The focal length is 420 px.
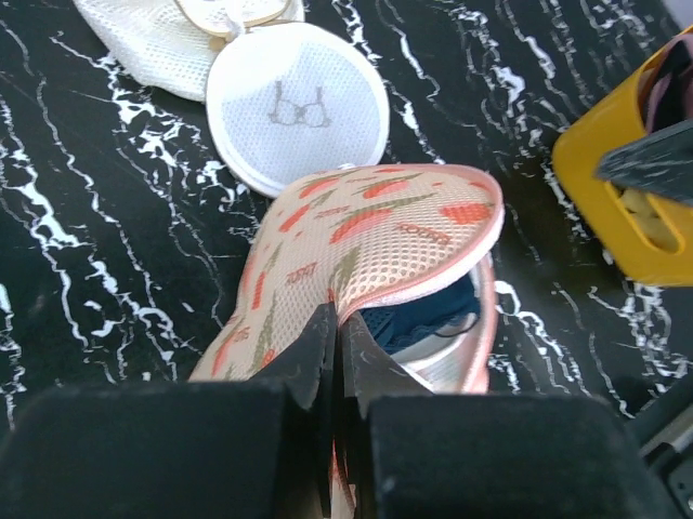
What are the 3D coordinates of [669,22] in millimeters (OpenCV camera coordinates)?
(387, -291, 504)

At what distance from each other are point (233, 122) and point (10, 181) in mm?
176

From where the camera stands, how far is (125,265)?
0.330 meters

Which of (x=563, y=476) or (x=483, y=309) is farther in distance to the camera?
(x=483, y=309)

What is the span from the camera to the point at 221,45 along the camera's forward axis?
1.185 ft

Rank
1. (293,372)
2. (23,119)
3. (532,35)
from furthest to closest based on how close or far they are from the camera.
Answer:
(532,35)
(23,119)
(293,372)

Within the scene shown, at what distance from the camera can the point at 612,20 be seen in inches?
19.12

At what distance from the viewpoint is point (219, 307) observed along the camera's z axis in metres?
0.339

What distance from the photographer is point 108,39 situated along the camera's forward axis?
32.3cm

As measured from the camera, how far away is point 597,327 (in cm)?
41.0

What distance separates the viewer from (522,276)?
0.402 metres

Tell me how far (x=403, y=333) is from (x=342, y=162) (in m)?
0.170

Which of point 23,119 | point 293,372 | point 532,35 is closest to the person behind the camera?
point 293,372

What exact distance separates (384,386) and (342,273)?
0.247 ft

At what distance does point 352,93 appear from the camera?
39.0cm

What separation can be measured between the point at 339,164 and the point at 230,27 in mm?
146

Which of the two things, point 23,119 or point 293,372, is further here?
point 23,119

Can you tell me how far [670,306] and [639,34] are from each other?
12.60 inches

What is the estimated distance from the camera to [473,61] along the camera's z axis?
434mm

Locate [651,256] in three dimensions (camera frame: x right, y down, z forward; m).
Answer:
(0.269, -0.006, 0.371)

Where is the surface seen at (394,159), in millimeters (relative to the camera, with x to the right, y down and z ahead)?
(44, -97, 395)

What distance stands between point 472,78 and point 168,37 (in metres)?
0.289

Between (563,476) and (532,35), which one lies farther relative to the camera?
(532,35)
